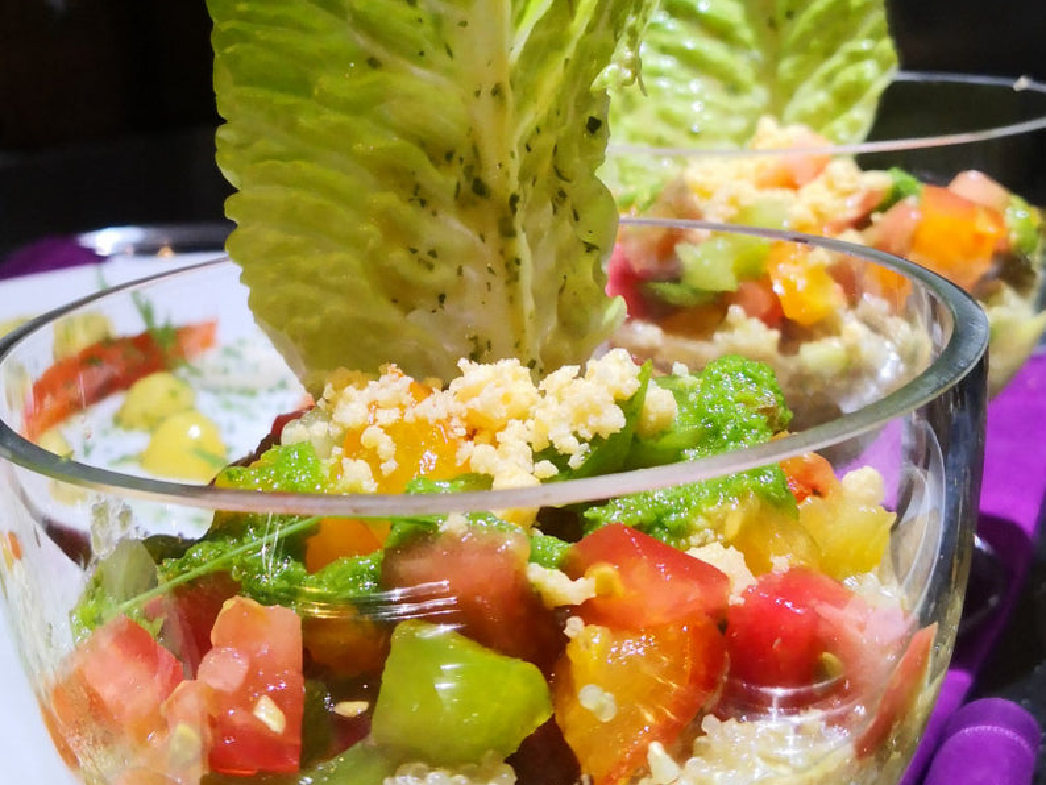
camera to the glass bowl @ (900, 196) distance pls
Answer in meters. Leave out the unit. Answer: 0.390
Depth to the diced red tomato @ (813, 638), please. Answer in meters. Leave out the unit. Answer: 0.250
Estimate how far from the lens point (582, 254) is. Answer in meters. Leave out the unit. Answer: 0.308
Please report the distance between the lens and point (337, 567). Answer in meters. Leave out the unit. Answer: 0.245
